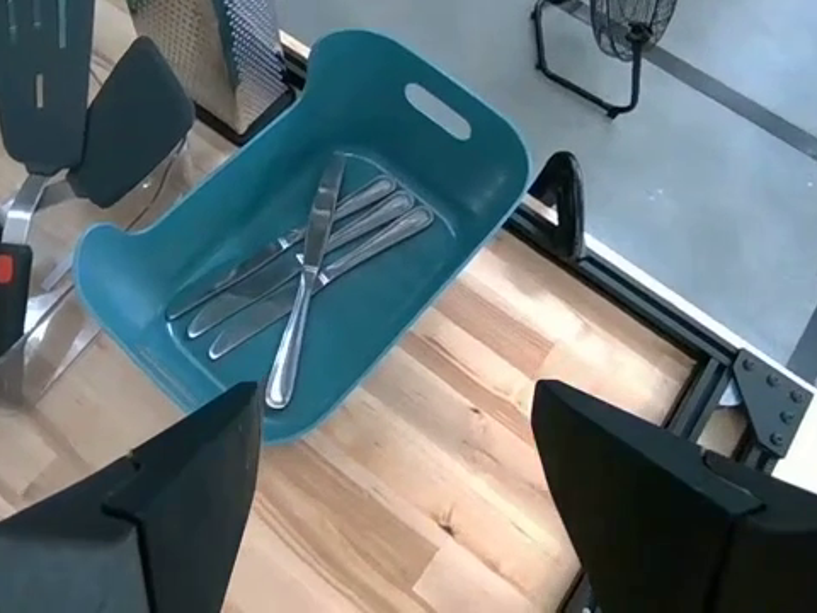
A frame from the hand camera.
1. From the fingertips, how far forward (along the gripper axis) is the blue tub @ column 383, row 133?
approximately 38.3 centimeters
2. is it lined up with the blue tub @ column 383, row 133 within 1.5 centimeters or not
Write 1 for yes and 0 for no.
0
